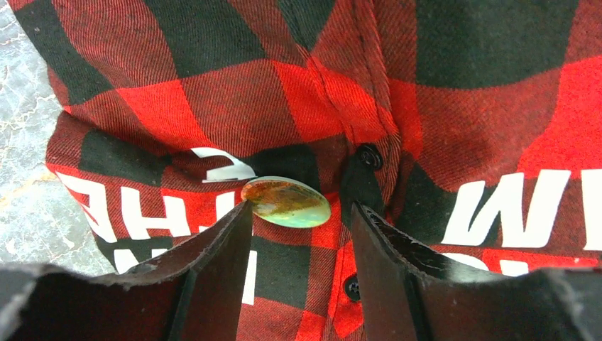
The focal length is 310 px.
Depth of point x=152, y=73 from the viewer in m? 0.125 metres
Depth of point x=428, y=145 from the viewer in m? 0.117 metres
Depth of point x=55, y=292 from the viewer in m? 0.036 metres
Depth of point x=326, y=326 from the viewer in m? 0.170 metres
Depth of point x=298, y=253 from the viewer in m? 0.162 metres
Depth of point x=360, y=156 from the viewer in m? 0.137 metres
Next, the distance between point x=428, y=145 and point x=360, y=156. Use m. 0.031 metres
